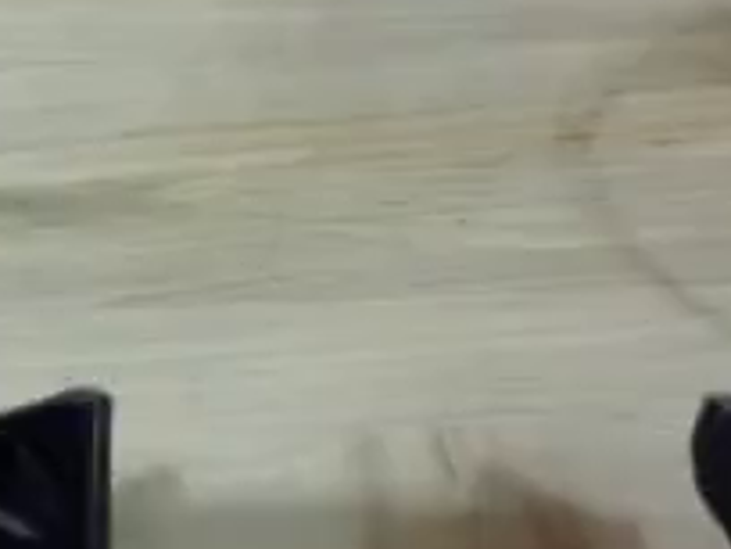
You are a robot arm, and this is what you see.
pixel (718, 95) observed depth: 49 cm
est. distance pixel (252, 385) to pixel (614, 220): 14 cm
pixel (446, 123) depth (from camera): 48 cm
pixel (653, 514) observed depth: 45 cm
